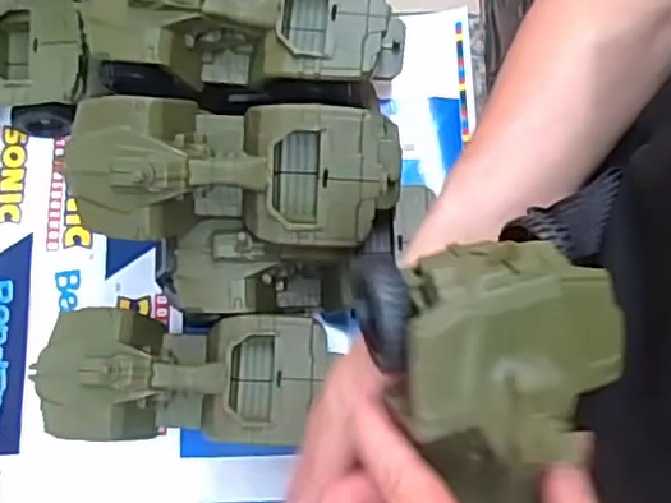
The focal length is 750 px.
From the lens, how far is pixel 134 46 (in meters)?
0.42

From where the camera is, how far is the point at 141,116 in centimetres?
41.0

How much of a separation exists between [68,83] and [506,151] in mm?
310

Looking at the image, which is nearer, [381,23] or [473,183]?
[473,183]

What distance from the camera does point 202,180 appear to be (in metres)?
0.42

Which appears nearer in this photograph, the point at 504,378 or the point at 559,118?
the point at 504,378

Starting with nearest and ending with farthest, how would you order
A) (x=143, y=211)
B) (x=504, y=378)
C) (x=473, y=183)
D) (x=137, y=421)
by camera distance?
(x=504, y=378) < (x=473, y=183) < (x=143, y=211) < (x=137, y=421)

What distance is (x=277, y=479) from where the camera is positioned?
1.637 ft

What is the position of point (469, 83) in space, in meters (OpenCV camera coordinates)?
(0.101, -0.127, 0.567)

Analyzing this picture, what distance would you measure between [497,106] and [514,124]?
0.01 meters

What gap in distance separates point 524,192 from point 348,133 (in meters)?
0.12

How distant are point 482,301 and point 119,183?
0.784ft

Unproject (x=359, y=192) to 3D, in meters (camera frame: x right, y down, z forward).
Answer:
(0.014, -0.033, 0.417)

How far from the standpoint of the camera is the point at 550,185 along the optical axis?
0.33 metres

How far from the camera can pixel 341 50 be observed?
1.405 ft

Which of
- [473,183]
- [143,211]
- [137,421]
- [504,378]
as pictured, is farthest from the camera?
[137,421]

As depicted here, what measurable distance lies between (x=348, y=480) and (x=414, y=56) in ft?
1.24

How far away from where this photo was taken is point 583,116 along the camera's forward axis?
0.33 metres

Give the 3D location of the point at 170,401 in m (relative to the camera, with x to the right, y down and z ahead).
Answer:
(-0.105, 0.096, 0.479)

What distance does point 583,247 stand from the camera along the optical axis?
11.70 inches

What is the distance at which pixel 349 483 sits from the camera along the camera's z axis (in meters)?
0.27

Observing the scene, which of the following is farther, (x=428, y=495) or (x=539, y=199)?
(x=539, y=199)

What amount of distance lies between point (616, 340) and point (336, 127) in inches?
7.98
